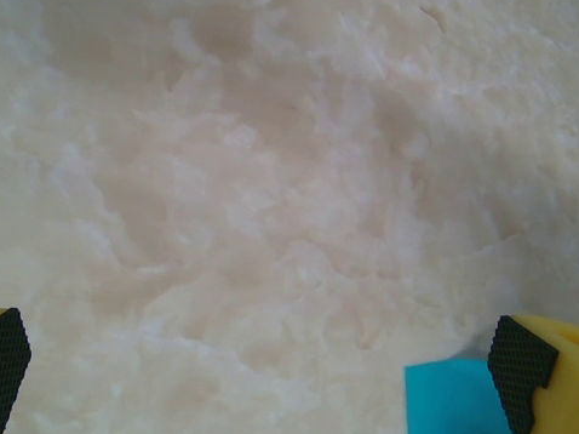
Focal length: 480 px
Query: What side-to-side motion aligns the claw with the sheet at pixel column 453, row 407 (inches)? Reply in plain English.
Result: In the left-right direction, the sheet at pixel column 453, row 407 is displaced from the claw by 5.1 in to the right.
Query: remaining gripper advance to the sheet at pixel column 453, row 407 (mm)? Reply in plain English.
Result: The approach-axis offset between the TCP and the sheet at pixel column 453, row 407 is 139 mm.
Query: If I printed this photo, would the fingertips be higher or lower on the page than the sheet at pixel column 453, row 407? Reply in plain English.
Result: In the photo, the fingertips appear higher than the sheet at pixel column 453, row 407.
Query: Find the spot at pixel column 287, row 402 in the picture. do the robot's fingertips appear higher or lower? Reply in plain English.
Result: The robot's fingertips are higher in the picture.
